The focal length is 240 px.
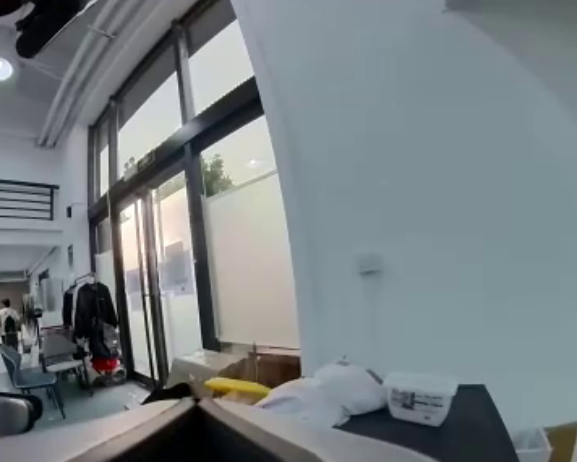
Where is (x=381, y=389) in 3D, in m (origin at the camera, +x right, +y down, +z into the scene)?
(0.244, 0.354, 0.525)

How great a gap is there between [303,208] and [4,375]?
4.65 metres

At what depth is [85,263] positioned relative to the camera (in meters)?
2.64

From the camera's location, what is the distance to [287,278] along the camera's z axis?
1.59 meters

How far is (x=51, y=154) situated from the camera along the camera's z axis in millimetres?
3118

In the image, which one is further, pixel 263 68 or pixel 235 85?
pixel 235 85

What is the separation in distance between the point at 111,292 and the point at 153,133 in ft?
6.57

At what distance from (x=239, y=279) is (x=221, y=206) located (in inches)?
23.32

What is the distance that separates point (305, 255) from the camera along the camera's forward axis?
1.21 meters

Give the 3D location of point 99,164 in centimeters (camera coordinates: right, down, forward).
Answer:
(-271.0, -114.9, 296.5)

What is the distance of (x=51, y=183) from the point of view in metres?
3.02

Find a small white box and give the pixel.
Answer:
(423, 397)

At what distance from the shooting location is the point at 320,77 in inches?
50.34

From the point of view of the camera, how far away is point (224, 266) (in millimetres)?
1804

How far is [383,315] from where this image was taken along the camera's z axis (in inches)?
40.99

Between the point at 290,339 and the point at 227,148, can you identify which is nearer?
the point at 290,339

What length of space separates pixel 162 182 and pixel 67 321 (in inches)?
82.62

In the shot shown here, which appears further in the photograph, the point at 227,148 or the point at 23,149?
the point at 23,149
